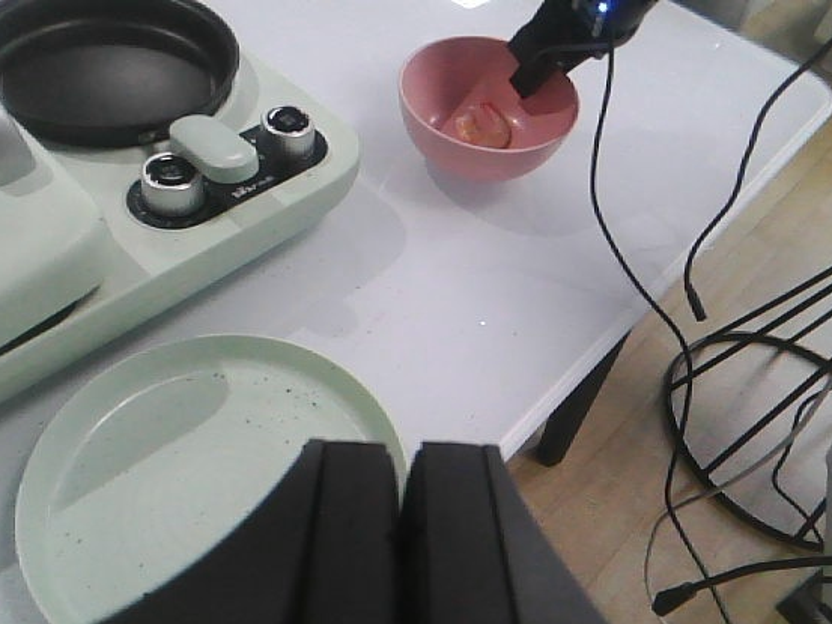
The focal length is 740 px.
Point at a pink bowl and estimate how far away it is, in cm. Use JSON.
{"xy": [452, 74], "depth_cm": 56.3}
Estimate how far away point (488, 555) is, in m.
0.084
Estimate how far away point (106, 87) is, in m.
0.491
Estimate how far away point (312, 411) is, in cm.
42.0
